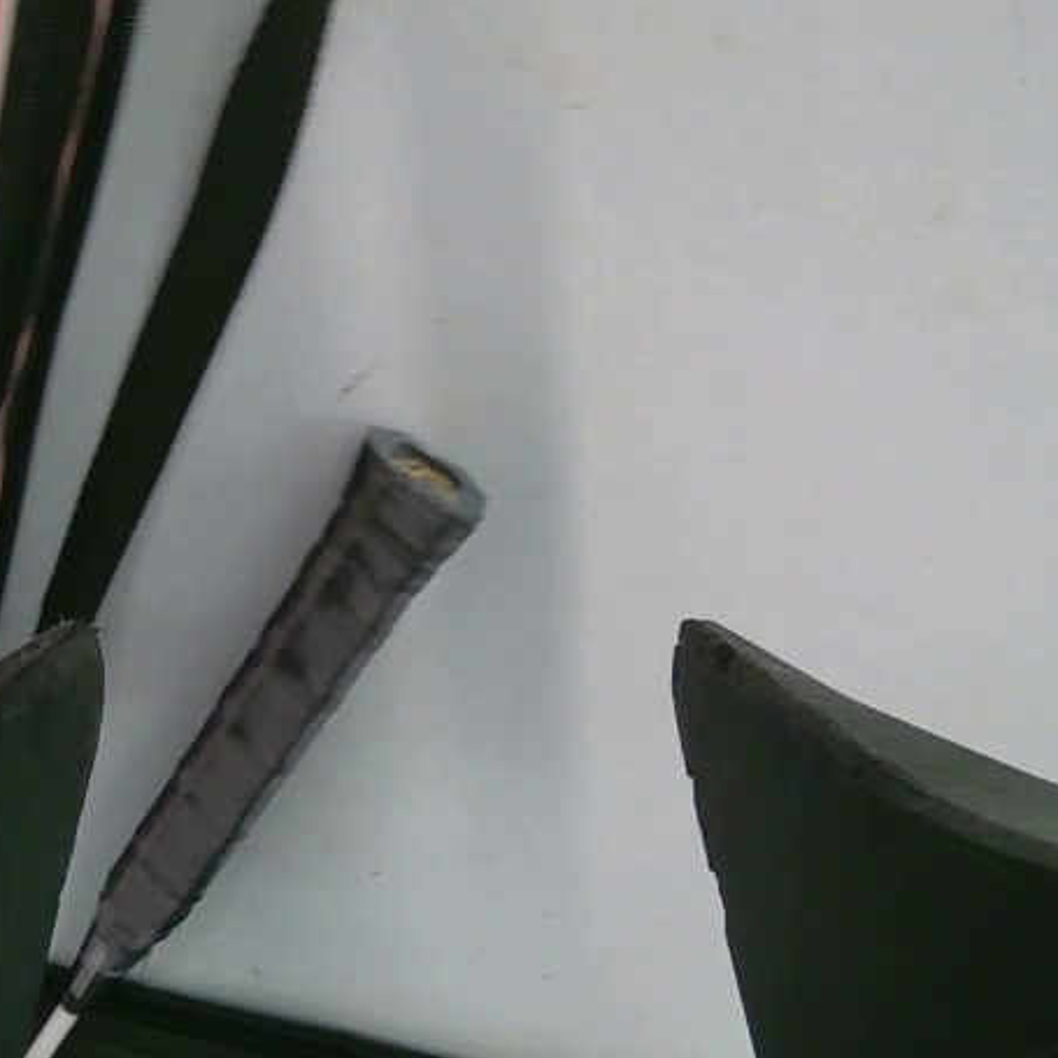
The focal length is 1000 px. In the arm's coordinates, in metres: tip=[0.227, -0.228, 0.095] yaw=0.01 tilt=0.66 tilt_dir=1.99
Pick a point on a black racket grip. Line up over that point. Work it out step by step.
Black racket grip: at (410, 508)
Where the gripper would land: (488, 516)
Offset right in the picture: about -0.014 m
Offset up in the picture: about 0.004 m
Picture right, in the arm's axes = (cos(yaw), sin(yaw)) = (cos(0.01), sin(0.01)) = (1.000, 0.010)
Picture up, in the arm's axes = (-sin(yaw), cos(yaw)) = (-0.010, 1.000)
Move = offset right * picture right + offset up * picture up = -0.014 * (1.000, 0.010) + 0.004 * (-0.010, 1.000) = (-0.014, 0.004) m
Goal = tip + move = (0.227, -0.228) + (-0.014, 0.004) = (0.213, -0.224) m
Distance to move = sqrt((-0.014)^2 + 0.004^2) = 0.015 m
Lined up before moving (within 0.02 m)? 0.015 < 0.02, so yes
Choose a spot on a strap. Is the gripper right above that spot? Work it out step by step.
Strap: at (238, 187)
Where the gripper would land: (488, 516)
Offset right in the picture: about -0.060 m
Offset up in the picture: about 0.070 m
Picture right, in the arm's axes = (cos(yaw), sin(yaw)) = (cos(0.01), sin(0.01)) = (1.000, 0.010)
Picture up, in the arm's axes = (-sin(yaw), cos(yaw)) = (-0.010, 1.000)
Move = offset right * picture right + offset up * picture up = -0.060 * (1.000, 0.010) + 0.070 * (-0.010, 1.000) = (-0.061, 0.069) m
Goal = tip + move = (0.227, -0.228) + (-0.061, 0.069) = (0.166, -0.159) m
Distance to move = sqrt((-0.061)^2 + 0.069^2) = 0.092 m
Lined up (within 0.02 m)? 0.092 >= 0.02, so no
